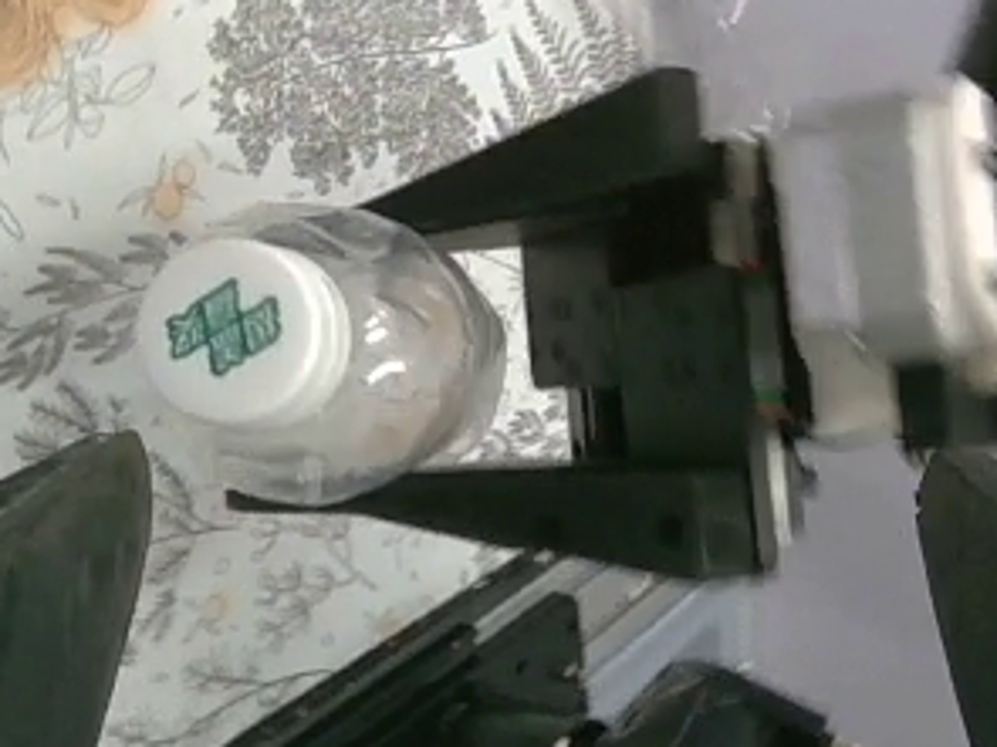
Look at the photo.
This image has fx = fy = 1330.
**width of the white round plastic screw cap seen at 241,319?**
That'd be about 3.1 cm.

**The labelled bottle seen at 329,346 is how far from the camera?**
It's about 20.6 cm away.

